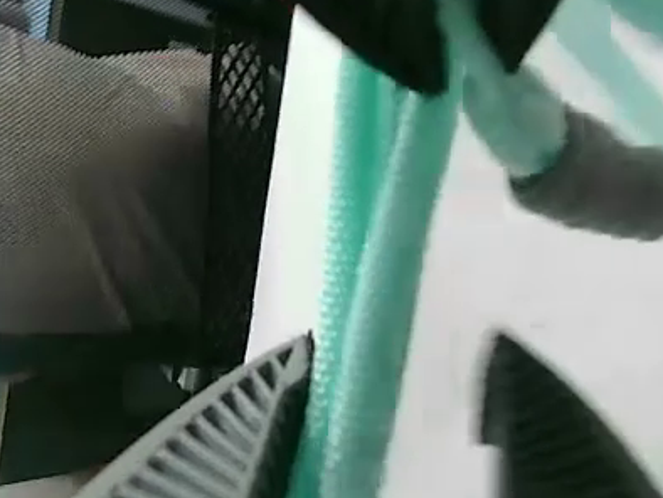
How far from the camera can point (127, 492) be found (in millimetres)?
93

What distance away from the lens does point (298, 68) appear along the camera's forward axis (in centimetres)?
47.5

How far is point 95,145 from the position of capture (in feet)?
2.660

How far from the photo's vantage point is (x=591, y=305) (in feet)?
0.962

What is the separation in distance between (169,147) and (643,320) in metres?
0.661

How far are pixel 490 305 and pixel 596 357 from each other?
0.057 metres

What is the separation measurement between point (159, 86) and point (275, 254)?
1.433 feet

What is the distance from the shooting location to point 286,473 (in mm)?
108

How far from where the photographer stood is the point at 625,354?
0.281 m

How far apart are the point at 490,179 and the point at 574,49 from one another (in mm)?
67

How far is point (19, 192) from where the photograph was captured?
2.515 feet

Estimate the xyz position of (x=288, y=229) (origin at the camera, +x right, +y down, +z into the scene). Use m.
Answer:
(-0.027, -0.012, 0.473)

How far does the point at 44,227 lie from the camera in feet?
2.593

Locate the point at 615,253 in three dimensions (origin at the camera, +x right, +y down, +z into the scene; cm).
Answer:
(10.9, 0.2, 28.6)

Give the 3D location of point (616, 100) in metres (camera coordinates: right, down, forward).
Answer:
(0.111, -0.058, 0.289)

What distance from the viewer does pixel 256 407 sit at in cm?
11.0
